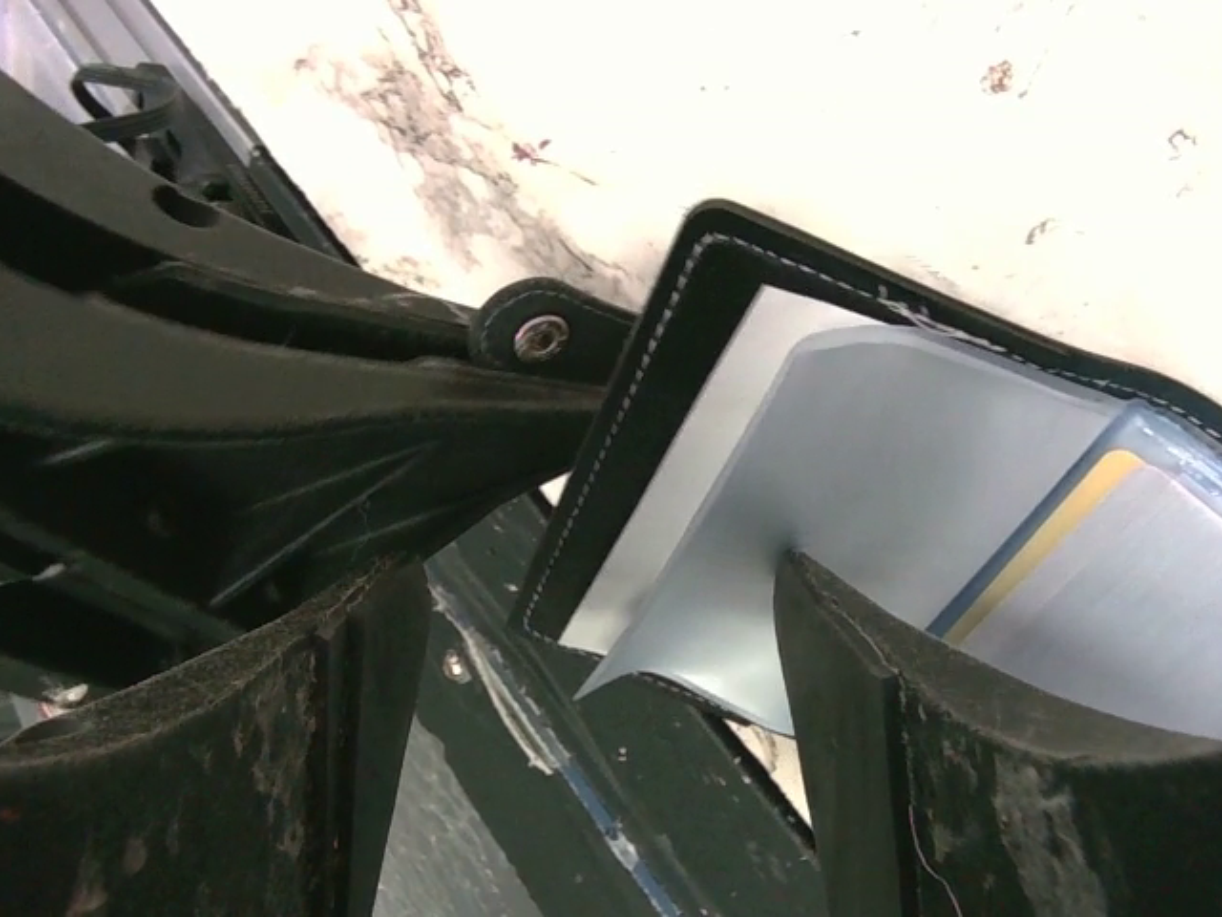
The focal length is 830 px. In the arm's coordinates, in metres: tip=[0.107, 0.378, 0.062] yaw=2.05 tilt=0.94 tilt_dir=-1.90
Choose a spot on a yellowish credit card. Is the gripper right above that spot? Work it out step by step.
Yellowish credit card: pixel (1045, 535)
Going straight down, the gripper lands at: (600, 567)
Gap right in the picture ≈ 0.063 m
Gap up in the picture ≈ 0.010 m
Picture right, in the arm's axes = (cos(yaw), sin(yaw)) = (cos(2.05), sin(2.05)) = (-0.461, 0.887)
Picture up, in the arm's axes = (-sin(yaw), cos(yaw)) = (-0.887, -0.461)
Move = gap right × picture right + gap up × picture up = 0.063 × (-0.461, 0.887) + 0.010 × (-0.887, -0.461) = (-0.038, 0.051) m
New position = tip + move = (0.107, 0.378) + (-0.038, 0.051) = (0.069, 0.429) m
Length of the move = √((-0.038)² + 0.051²) = 0.064 m
Lined up (within 0.02 m)? 0.064 ≥ 0.02, so no
